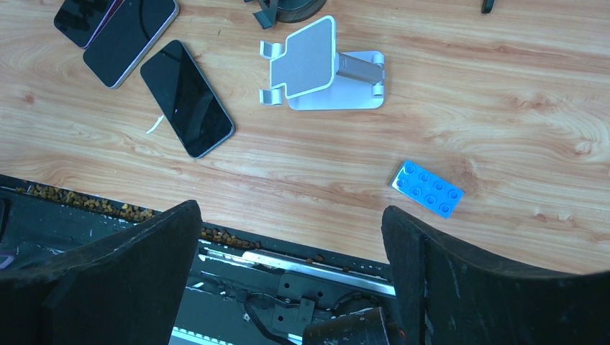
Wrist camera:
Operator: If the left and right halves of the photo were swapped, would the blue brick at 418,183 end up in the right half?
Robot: no
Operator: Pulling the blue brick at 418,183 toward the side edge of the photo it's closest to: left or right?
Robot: right
